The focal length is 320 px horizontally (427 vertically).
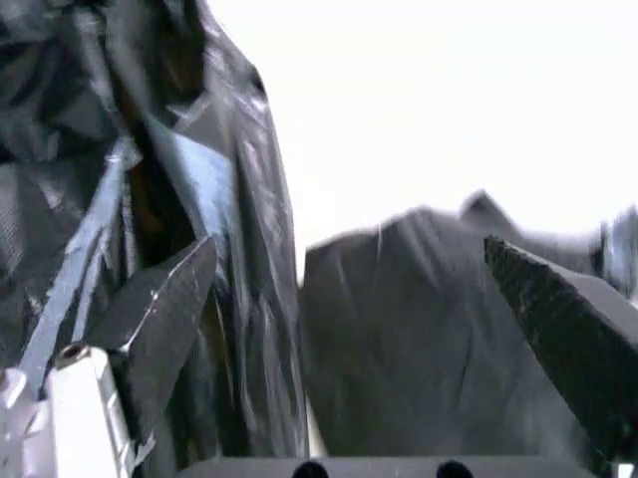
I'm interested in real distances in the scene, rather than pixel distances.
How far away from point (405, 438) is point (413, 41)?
44.1 centimetres

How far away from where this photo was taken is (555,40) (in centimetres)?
41.9

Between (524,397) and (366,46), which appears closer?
(524,397)

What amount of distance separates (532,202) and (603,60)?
0.150 meters

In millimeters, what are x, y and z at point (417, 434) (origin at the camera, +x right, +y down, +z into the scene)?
(122, 175, 387)

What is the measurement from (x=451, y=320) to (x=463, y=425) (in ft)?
0.296

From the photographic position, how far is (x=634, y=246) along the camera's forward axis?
337 mm

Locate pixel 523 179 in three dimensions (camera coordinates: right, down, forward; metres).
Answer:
(0.275, -0.062, 0.423)

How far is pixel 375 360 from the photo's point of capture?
0.410m

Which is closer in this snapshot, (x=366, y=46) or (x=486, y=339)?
(x=486, y=339)

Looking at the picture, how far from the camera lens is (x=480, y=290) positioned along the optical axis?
37.7 centimetres

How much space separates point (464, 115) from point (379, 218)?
16.6 cm

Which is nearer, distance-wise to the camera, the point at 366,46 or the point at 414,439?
the point at 414,439

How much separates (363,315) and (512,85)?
31.4 centimetres

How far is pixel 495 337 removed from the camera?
0.364 m

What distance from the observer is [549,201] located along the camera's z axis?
407 millimetres

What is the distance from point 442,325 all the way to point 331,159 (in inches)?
11.18

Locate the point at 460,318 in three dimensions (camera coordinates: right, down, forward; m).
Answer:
(0.171, 0.068, 0.380)

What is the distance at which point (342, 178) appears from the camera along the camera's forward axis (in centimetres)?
55.2

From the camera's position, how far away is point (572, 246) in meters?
0.372

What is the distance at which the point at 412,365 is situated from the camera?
393 millimetres
